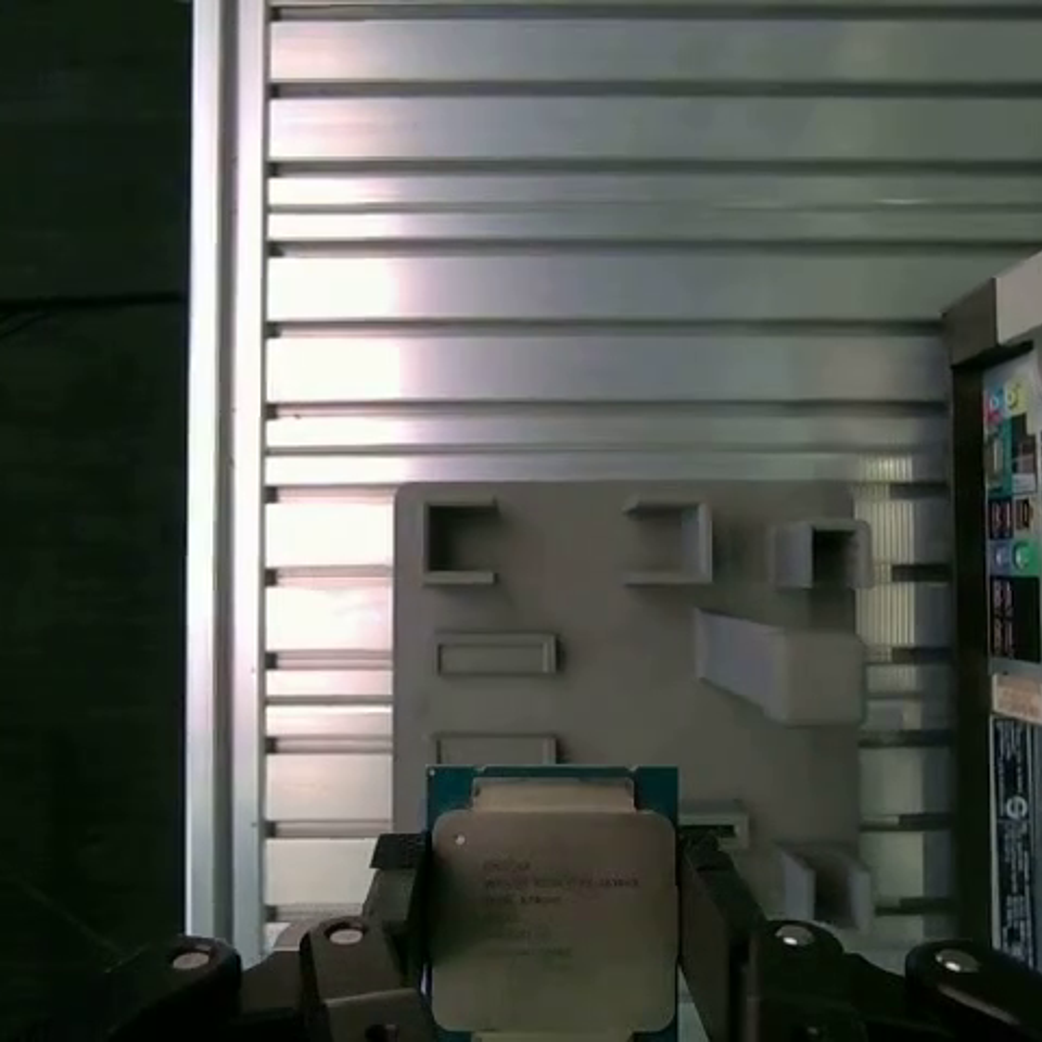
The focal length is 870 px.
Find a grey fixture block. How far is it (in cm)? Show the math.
Position in the image: (804, 674)
Edge pixels: (771, 720), (785, 628)
Span in pixels = sqrt((785 - 771)^2 + (720 - 628)^2) = 93 px
True span ≈ 3.0 cm
Distance from the camera = focal length * true span / span in pixels = 870 * 3.0 / 93 = 28.1 cm
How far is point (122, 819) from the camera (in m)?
1.238
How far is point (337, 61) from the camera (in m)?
0.424
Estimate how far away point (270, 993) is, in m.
0.105
